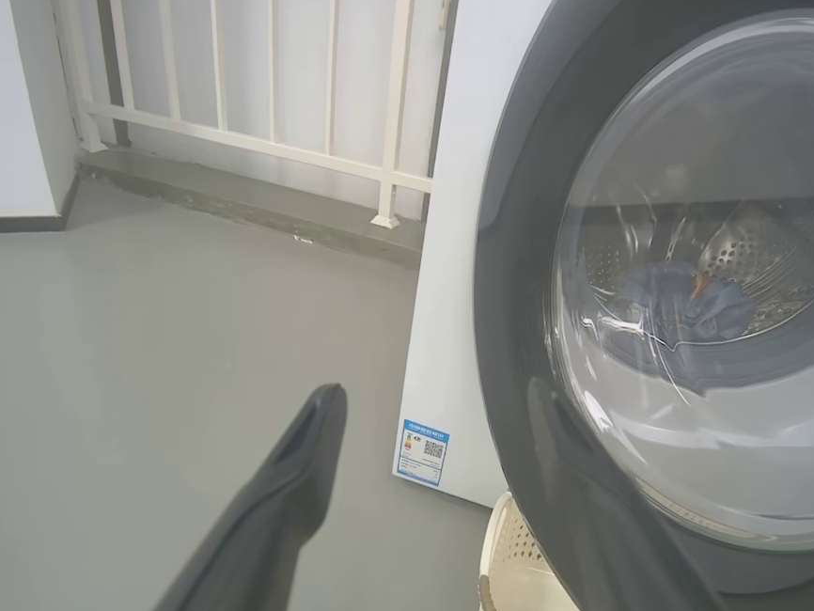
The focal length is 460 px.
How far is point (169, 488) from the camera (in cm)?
60.4
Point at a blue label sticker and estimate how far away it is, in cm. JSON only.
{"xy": [423, 451], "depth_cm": 62.0}
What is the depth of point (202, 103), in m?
1.243
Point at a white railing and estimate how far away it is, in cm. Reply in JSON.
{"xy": [273, 144], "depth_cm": 123.8}
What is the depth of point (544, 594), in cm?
55.8
